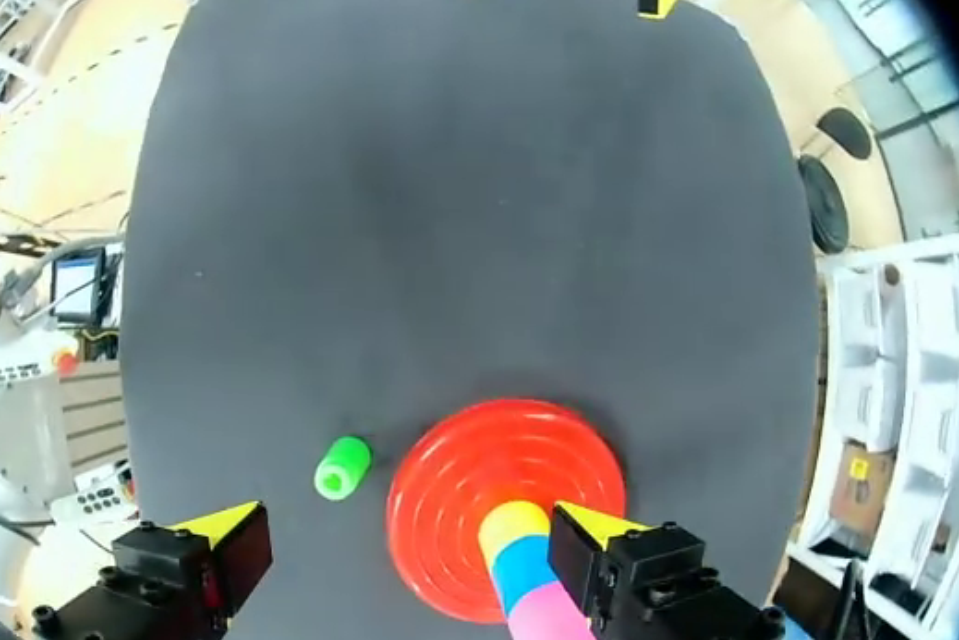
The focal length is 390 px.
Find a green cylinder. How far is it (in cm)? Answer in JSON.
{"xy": [340, 472], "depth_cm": 20.6}
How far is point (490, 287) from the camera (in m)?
0.249
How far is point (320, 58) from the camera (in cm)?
24.0
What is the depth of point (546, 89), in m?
0.235
